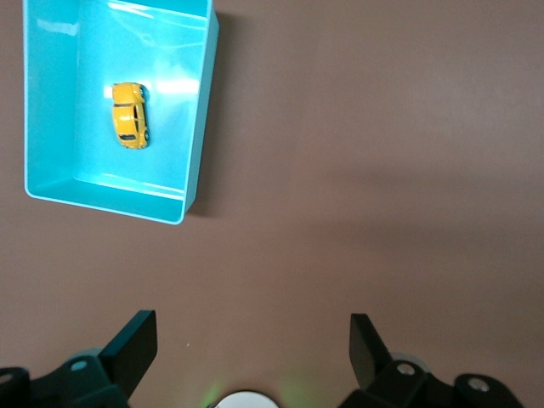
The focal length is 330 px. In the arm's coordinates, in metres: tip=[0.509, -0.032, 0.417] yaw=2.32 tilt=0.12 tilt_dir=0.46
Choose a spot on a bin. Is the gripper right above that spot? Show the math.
Bin: at (196, 119)
Where the gripper would land: (276, 194)
Offset right in the picture ≈ -0.109 m
Offset up in the picture ≈ 0.126 m
Picture right, in the arm's axes = (cos(yaw), sin(yaw)) = (cos(2.32), sin(2.32)) = (-0.681, 0.732)
Picture up, in the arm's axes = (-sin(yaw), cos(yaw)) = (-0.732, -0.681)
Move = offset right * picture right + offset up * picture up = -0.109 * (-0.681, 0.732) + 0.126 * (-0.732, -0.681) = (-0.018, -0.166) m
Target = tip + move = (0.509, -0.032) + (-0.018, -0.166) = (0.491, -0.198) m
Length of the move = sqrt((-0.018)^2 + (-0.166)^2) = 0.167 m
Lined up (within 0.02 m)? 0.167 >= 0.02, so no
